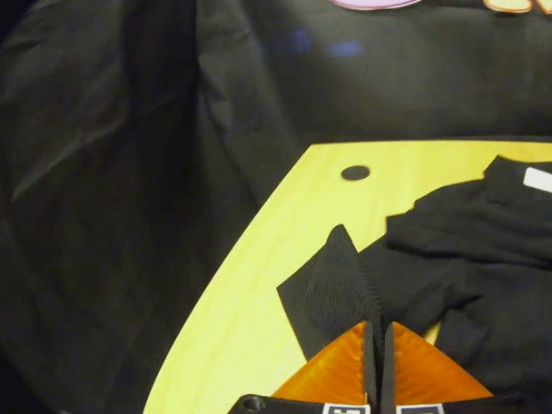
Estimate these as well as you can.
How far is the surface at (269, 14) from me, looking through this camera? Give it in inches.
22.6
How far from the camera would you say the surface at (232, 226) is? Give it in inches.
34.9
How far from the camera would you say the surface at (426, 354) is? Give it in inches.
3.7
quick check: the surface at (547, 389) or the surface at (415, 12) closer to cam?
surface at (547, 389)
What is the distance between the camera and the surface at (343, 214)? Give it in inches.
15.2
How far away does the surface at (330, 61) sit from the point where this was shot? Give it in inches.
22.8
